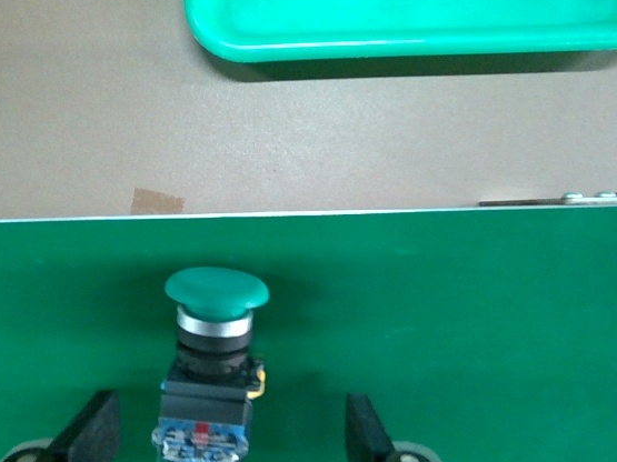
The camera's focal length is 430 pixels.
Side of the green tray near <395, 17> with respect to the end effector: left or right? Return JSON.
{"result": "right"}
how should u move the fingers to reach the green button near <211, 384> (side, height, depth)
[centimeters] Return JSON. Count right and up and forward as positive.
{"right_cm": -0.8, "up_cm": 1.4, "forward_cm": -1.0}
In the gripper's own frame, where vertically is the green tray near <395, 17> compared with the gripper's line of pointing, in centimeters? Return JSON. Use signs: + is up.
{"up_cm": 18.0}
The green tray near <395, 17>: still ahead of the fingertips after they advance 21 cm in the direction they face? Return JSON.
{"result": false}
